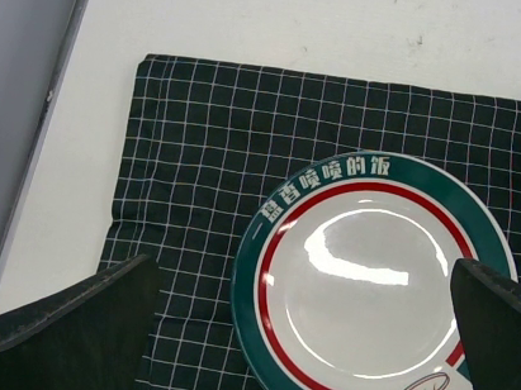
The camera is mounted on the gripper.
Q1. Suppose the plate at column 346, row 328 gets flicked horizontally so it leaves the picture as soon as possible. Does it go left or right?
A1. right

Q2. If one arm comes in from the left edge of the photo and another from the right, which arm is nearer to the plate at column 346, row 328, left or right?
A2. right

